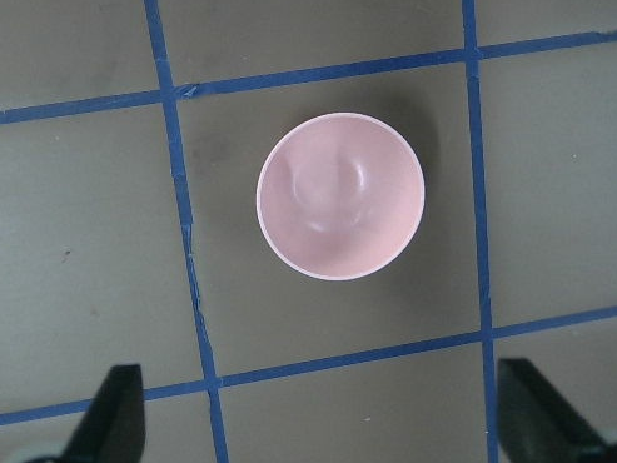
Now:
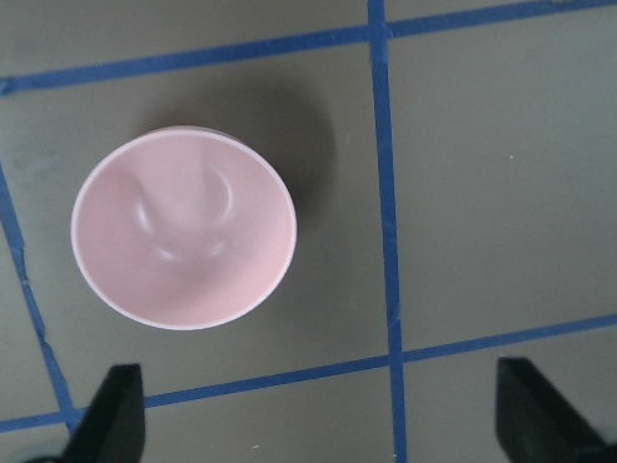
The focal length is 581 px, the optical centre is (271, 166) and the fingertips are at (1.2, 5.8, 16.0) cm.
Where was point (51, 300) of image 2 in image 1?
[208, 273]
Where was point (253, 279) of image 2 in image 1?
[384, 244]
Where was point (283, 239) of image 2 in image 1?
[410, 212]
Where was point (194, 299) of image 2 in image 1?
[336, 260]
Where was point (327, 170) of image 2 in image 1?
[431, 165]
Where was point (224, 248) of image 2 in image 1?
[355, 223]
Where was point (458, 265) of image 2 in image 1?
[536, 250]
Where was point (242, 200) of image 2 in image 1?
[371, 183]
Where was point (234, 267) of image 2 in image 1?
[363, 238]
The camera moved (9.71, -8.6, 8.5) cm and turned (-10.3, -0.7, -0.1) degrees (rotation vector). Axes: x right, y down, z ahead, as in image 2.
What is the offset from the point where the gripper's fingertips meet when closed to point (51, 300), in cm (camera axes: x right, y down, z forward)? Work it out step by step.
Match in image 1: (208, 273)
Lens distortion: small
With the camera's turn undone = (208, 273) rotated by (10.3, 0.7, 0.1) degrees = (216, 167)
Shift in x = 216 - 51 = 165 px
Pixels from centre = 216 - 271 = -55 px
Depth = (focal length * move right - pixels from centre * move ahead) / shift = (581 * 9.71 - (-55) * 8.5) / 165 = (5641.51 - (-467.5)) / 165 = 6109.01 / 165 = 37.0 cm
Right of the camera = (x - centre x) * depth / focal length = (51 - 271) * 37.0 / 581 = -14.0 cm
Down from the camera = (y - centre y) * depth / focal length = (300 - 166) * 37.0 / 581 = 8.5 cm
From the fingertips = (right, down, depth) - fingertips = (-14.0, 8.5, 37.0) - (1.2, 5.8, 16.0) = (-15.2, 2.7, 21.0) cm
Between the fingers? no
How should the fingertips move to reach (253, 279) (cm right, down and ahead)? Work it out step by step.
Match in image 1: (384, 244)
Lens distortion: small
With the camera's turn undone = (384, 244) rotated by (10.3, 0.7, 0.1) degrees = (390, 139)
Shift in y = 139 - 279 = -140 px
Pixels from centre = 139 - 166 = -27 px
Depth = (focal length * move down - pixels from centre * move ahead) / shift = (581 * (-8.6) - (-27) * 8.5) / (-140) = (-4996.6 - (-229.5)) / (-140) = -4767.1 / (-140) = 34.1 cm
Right of the camera = (x - centre x) * depth / focal length = (253 - 271) * 34.1 / 581 = -1.1 cm
Down from the camera = (y - centre y) * depth / focal length = (279 - 166) * 34.1 / 581 = 6.6 cm
From the fingertips = (right, down, depth) - fingertips = (-1.1, 6.6, 34.1) - (1.2, 5.8, 16.0) = (-2.3, 0.8, 18.1) cm
Between the fingers? no
